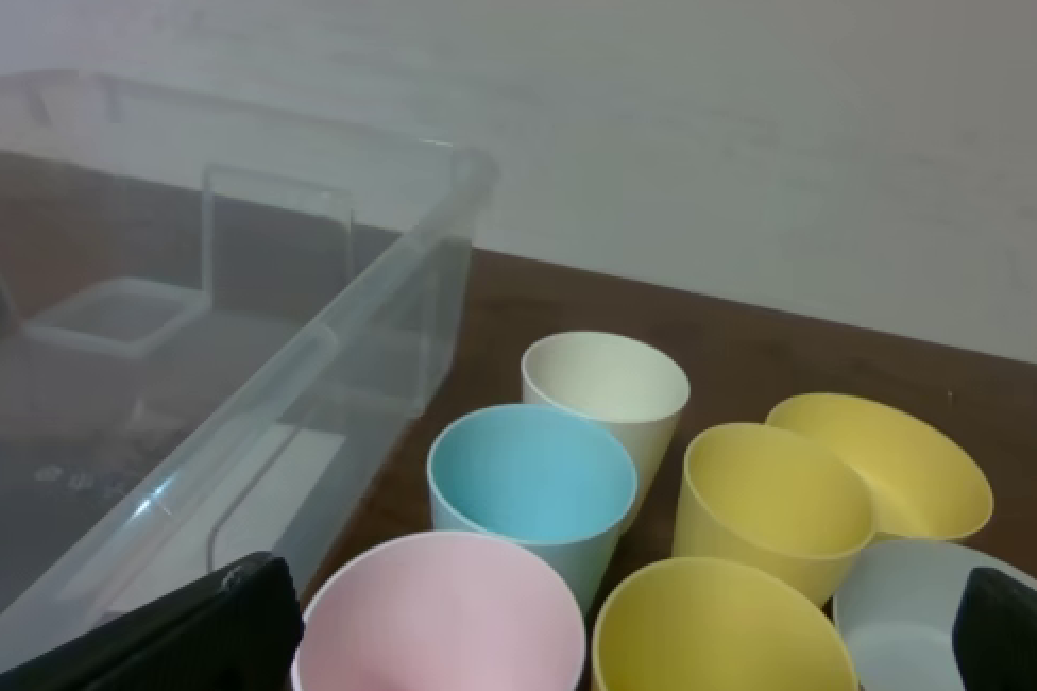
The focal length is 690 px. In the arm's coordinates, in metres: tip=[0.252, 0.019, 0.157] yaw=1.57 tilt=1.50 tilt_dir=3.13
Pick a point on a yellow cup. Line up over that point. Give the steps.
Yellow cup: pixel (719, 658)
Where the gripper would land: below the image
Gap right in the image ≈ 0.050 m
Gap up in the image ≈ 0.094 m
Image right, in the arm's axes = (cos(yaw), sin(yaw)) = (cos(1.57), sin(1.57)) = (0.001, 1.000)
Image up, in the arm's axes = (-sin(yaw), cos(yaw)) = (-1.000, 0.001)
Move = gap right × image right + gap up × image up = 0.050 × (0.001, 1.000) + 0.094 × (-1.000, 0.001) = (-0.094, 0.050) m
New position = tip + move = (0.252, 0.019) + (-0.094, 0.050) = (0.158, 0.069) m
Distance to move = √((-0.094)² + 0.050²) = 0.106 m
Lined up to begin with (within 0.02 m)? 0.106 ≥ 0.02, so no
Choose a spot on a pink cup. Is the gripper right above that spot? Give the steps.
Pink cup: pixel (440, 638)
Where the gripper would land: below the image
Gap right in the image ≈ -0.046 m
Gap up in the image ≈ 0.093 m
Image right, in the arm's axes = (cos(yaw), sin(yaw)) = (cos(1.57), sin(1.57)) = (0.001, 1.000)
Image up, in the arm's axes = (-sin(yaw), cos(yaw)) = (-1.000, 0.001)
Move = gap right × image right + gap up × image up = -0.046 × (0.001, 1.000) + 0.093 × (-1.000, 0.001) = (-0.093, -0.046) m
New position = tip + move = (0.252, 0.019) + (-0.093, -0.046) = (0.159, -0.027) m
Distance to move = √((-0.093)² + (-0.046)²) = 0.104 m
Lined up (within 0.02 m)? 0.104 ≥ 0.02, so no
